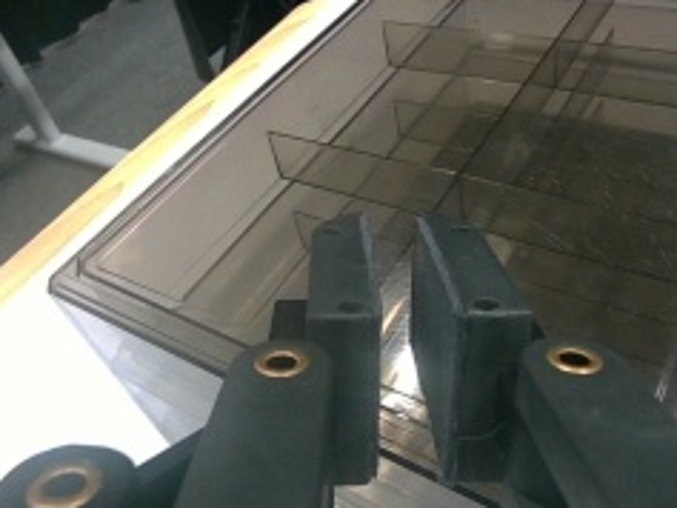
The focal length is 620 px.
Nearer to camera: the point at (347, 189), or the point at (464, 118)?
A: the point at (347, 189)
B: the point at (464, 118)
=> A
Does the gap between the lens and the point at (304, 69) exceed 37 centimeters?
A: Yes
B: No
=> B
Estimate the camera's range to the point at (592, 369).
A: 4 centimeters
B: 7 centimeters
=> B
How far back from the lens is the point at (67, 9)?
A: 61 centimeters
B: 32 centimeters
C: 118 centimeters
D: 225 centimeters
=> D
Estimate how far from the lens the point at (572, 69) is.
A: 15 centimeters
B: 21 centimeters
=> B
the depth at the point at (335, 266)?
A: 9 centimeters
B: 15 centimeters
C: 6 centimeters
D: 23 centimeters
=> A
